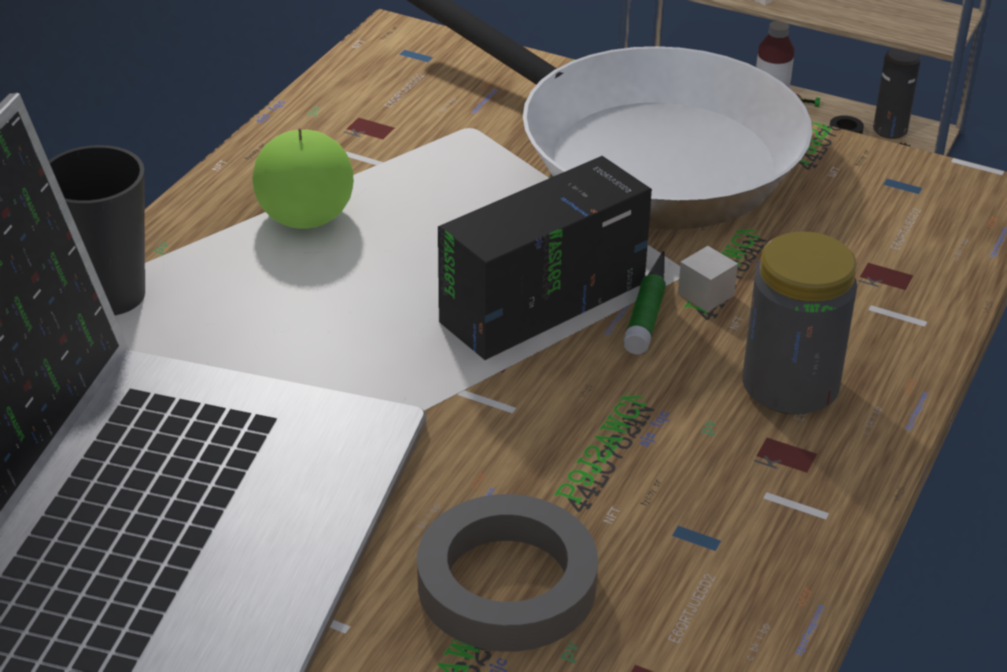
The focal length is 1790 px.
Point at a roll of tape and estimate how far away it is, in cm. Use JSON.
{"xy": [501, 617], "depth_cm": 108.3}
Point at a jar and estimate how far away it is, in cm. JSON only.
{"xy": [799, 323], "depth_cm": 121.1}
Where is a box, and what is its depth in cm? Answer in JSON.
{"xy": [542, 256], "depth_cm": 129.0}
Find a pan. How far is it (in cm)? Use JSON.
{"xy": [656, 120], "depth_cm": 156.4}
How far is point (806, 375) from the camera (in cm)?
123.9
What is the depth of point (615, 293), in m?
1.368
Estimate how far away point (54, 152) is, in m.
2.688
